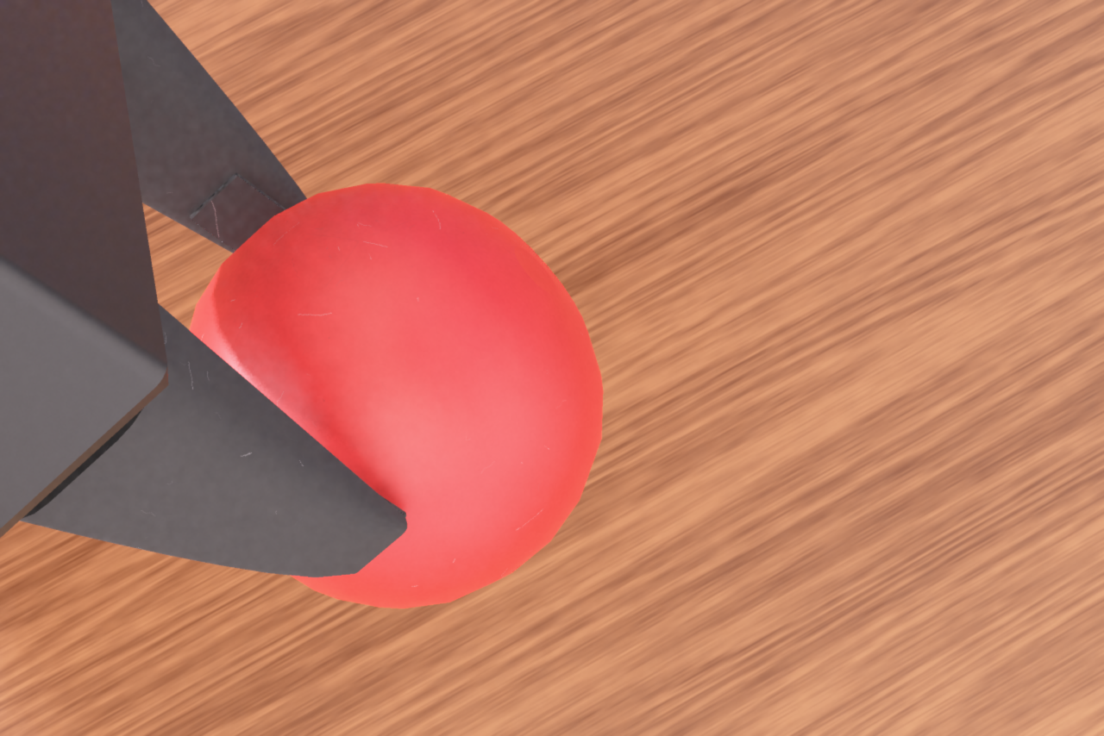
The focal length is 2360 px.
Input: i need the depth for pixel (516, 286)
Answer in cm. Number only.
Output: 39.4
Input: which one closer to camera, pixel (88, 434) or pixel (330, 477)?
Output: pixel (88, 434)
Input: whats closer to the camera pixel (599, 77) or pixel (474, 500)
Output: pixel (474, 500)
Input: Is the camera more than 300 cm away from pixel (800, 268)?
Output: Nope
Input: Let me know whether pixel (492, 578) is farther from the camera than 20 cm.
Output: Yep
